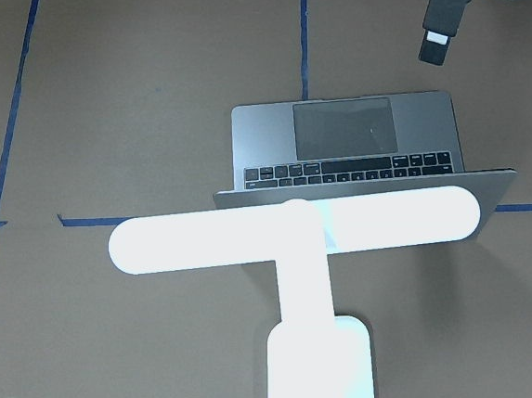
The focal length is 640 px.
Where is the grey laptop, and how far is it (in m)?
(288, 151), 0.861 m
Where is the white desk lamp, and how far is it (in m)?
(323, 366), 0.435 m
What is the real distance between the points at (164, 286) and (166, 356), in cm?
8.3
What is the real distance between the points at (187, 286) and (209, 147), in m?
0.191
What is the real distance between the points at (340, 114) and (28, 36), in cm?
46.6
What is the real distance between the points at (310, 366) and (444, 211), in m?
0.147
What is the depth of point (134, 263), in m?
0.464
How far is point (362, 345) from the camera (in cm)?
75.2
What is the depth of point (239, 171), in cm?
84.5
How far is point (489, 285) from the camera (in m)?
0.810
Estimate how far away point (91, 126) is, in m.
0.876
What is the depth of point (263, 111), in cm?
88.1
